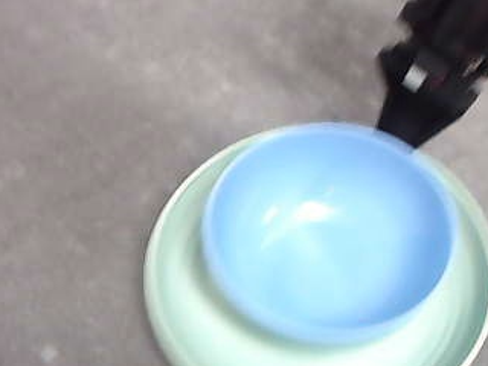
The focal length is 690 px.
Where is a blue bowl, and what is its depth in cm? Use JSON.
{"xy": [328, 223], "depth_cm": 46.3}
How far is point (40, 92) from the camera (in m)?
0.516
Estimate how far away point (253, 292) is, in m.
0.416
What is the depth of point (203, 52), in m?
0.572
